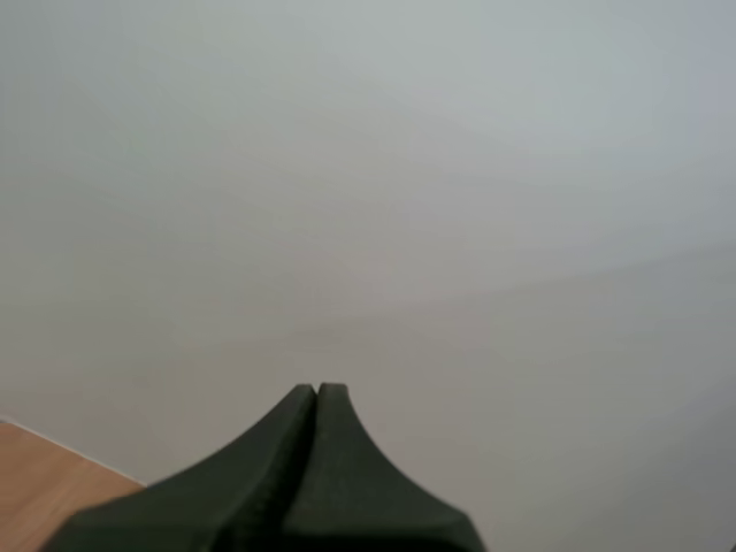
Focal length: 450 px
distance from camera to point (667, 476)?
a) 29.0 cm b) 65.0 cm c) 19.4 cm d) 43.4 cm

d

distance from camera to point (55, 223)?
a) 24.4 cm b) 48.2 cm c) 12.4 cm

b

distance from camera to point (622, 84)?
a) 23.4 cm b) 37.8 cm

b

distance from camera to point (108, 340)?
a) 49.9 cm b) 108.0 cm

a

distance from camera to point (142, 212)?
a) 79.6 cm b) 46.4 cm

b

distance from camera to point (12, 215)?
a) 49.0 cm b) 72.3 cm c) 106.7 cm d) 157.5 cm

a

